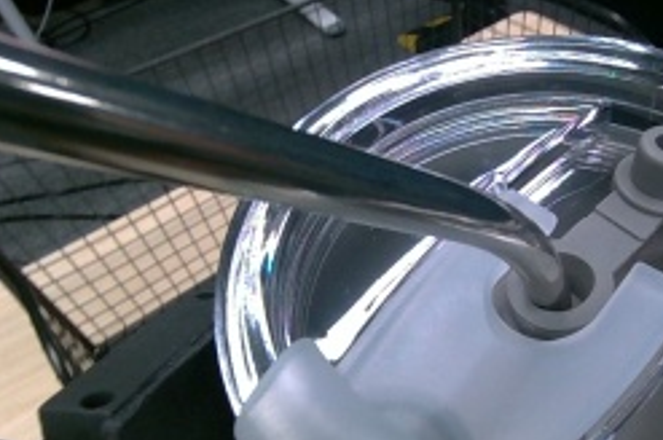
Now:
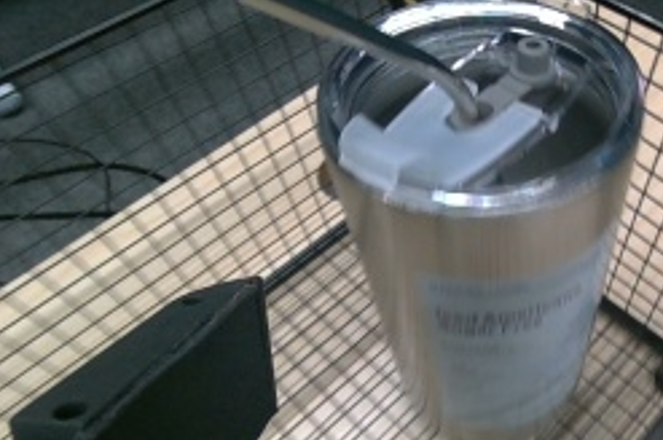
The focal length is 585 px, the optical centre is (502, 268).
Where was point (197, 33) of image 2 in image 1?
[249, 73]
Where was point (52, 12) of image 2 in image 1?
[125, 50]
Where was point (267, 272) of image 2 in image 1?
hidden
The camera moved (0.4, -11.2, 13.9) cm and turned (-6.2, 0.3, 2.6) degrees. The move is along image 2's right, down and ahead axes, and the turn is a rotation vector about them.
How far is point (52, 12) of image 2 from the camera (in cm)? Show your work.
In image 1: (125, 50)
Lens distortion: small
Without the rotation = (125, 50) rotated by (6.2, -0.3, -2.6) degrees = (91, -8)
Disparity in x = 91 - 52 = 39 px
Pixels from centre = 91 - 502 = -411 px
Depth = (focal length * move right - pixels from centre * move ahead) / disparity = (585 * 0.4 - (-411) * 13.9) / 39 = (234 - (-5712.9)) / 39 = 5946.9 / 39 = 152.5 cm
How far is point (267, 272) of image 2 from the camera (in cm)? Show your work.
In image 1: hidden, so can't triangulate
Depth ≈ 32.8 cm
